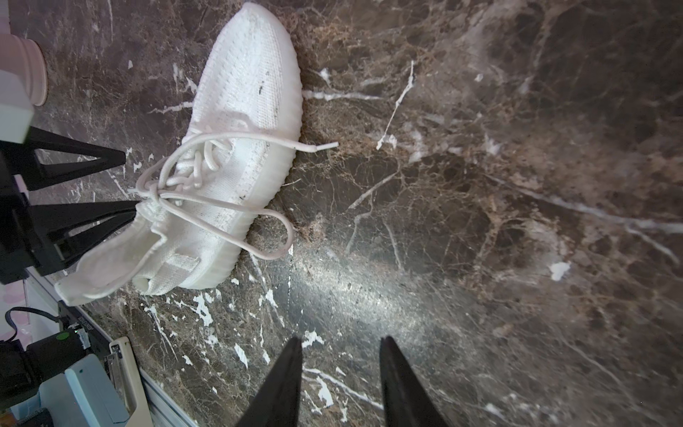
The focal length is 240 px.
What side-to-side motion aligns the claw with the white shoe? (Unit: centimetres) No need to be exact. 14 cm left.
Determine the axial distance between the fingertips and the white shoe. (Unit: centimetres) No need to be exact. 12 cm.
